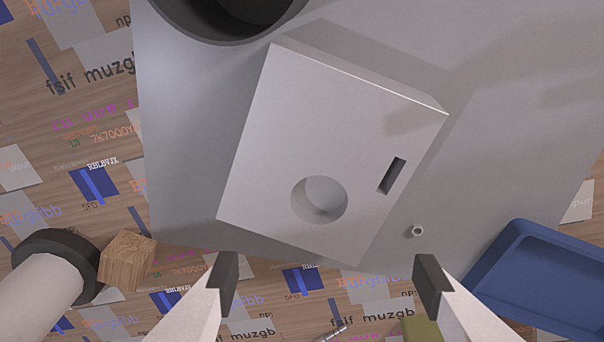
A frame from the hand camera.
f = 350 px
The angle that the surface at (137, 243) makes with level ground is 90 degrees.
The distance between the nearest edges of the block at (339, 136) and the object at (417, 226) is 1.8 inches.
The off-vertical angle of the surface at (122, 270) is 90 degrees.
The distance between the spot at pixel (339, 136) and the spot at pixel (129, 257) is 8.9 inches.
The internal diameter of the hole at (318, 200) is 1.7 inches.
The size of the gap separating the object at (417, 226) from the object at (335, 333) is 5.3 inches.
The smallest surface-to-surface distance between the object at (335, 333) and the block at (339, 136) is 4.7 inches.
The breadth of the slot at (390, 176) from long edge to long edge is 0.3 inches.
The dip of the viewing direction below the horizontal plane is 63 degrees.
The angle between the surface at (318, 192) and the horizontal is 0 degrees.
